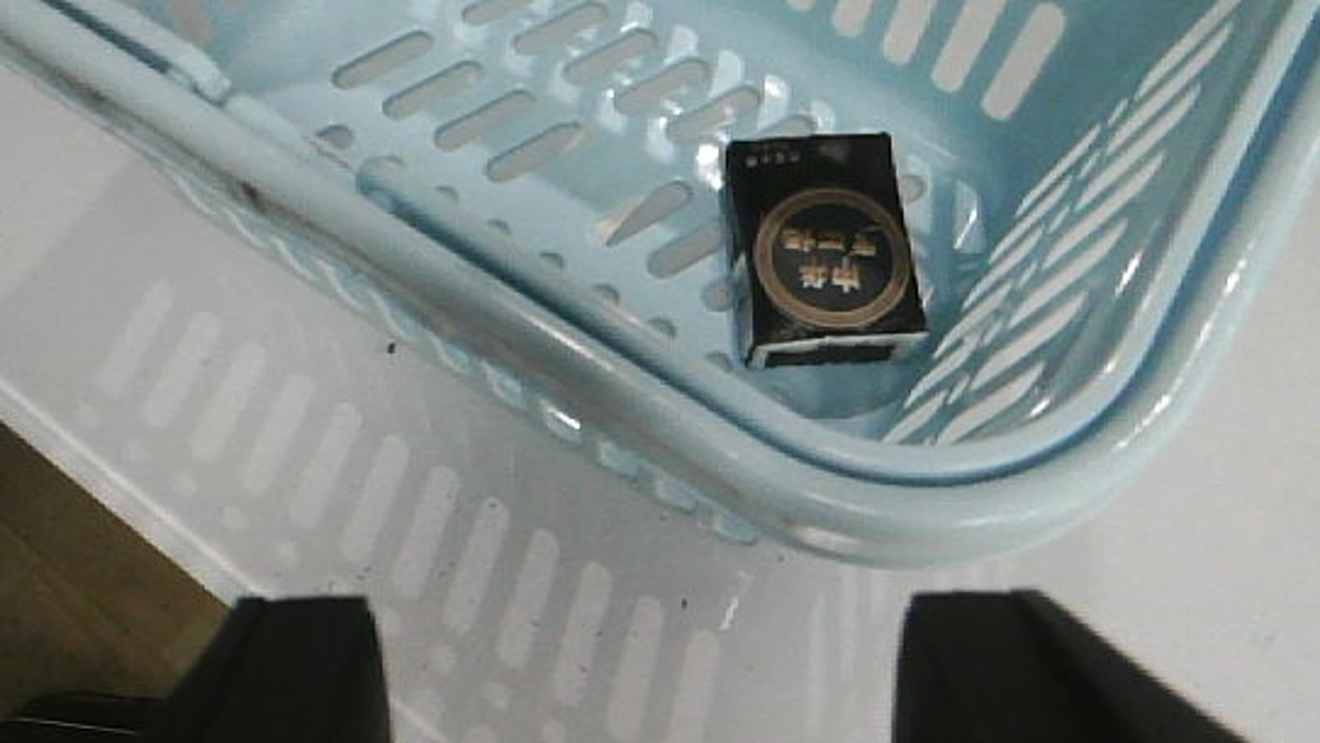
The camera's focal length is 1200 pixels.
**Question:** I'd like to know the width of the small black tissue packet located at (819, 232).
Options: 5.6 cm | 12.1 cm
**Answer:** 5.6 cm

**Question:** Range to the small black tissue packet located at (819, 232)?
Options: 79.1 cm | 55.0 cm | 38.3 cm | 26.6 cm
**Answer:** 38.3 cm

